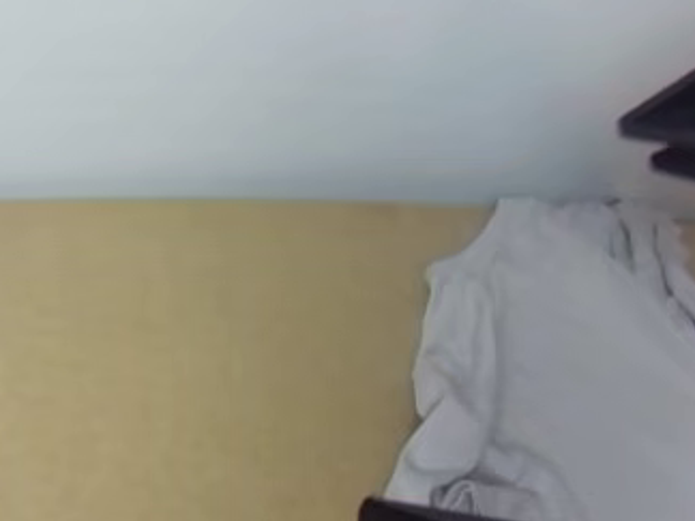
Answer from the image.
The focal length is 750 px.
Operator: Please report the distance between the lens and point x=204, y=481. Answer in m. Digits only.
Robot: 0.446
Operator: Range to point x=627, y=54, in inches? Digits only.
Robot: 29.4
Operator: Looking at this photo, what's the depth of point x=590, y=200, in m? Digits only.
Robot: 0.882
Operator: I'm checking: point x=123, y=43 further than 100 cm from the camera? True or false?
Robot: false
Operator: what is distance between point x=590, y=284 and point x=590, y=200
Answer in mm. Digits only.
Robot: 192
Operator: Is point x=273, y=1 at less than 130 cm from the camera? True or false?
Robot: true
